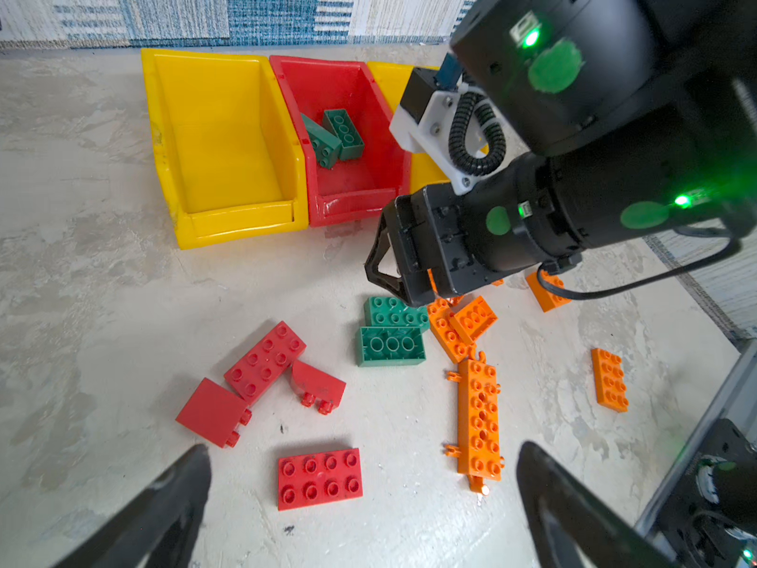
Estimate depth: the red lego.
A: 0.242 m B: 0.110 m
A
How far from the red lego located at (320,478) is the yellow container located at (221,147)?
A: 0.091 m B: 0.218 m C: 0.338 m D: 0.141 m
C
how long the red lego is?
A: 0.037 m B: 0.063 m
B
